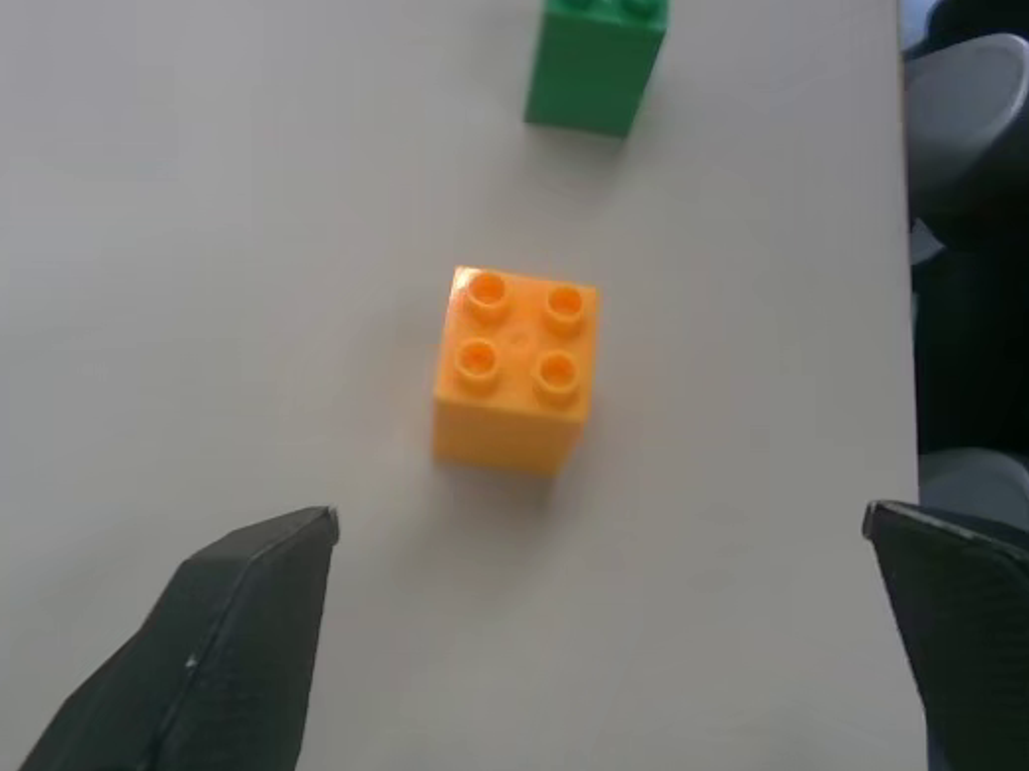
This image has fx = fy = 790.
<question>Depth reading at the green brick? Tell me briefly.</question>
<answer>Estimated at 19.0 cm.</answer>
<question>The orange-yellow cube width? Tell me briefly.</question>
<answer>Best guess: 3.1 cm.</answer>
<question>What is the distance between the green brick at (598, 40) and the orange-yellow cube at (519, 337), measured point to point? Tell me briefly.</question>
<answer>roughly 8.6 cm</answer>
<question>What is the distance between the camera and the orange-yellow cube? Tell me briefly.</question>
<answer>16.0 cm from the camera.</answer>
